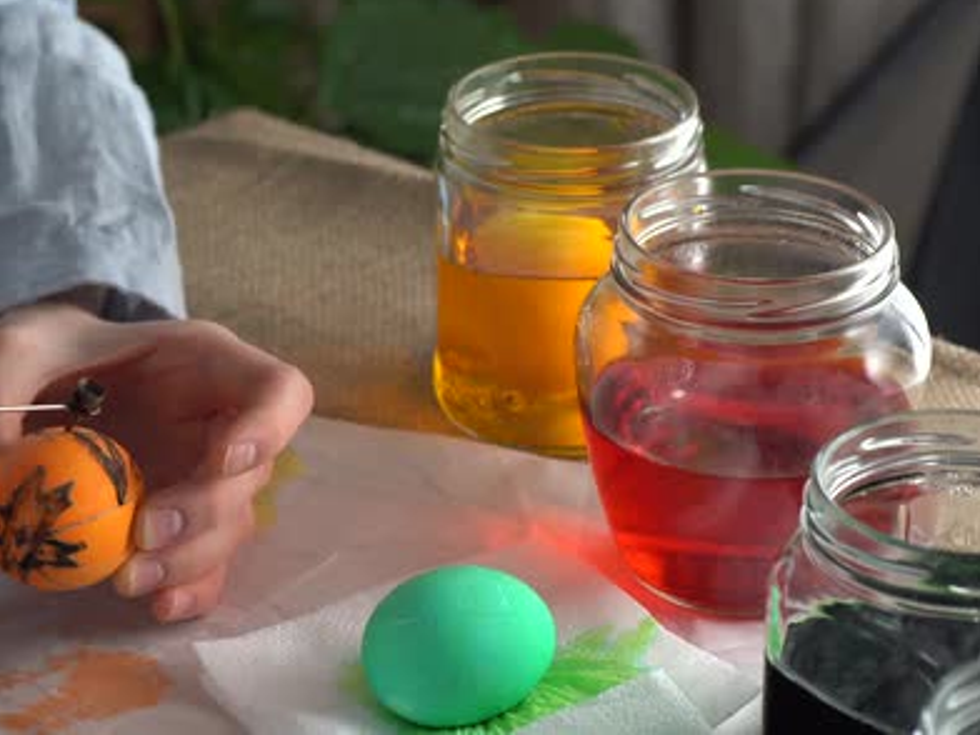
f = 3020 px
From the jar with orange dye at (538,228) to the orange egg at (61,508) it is 22.4 cm.
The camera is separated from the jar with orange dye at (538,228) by 100.5 cm.
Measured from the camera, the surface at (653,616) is 90.5 cm away.
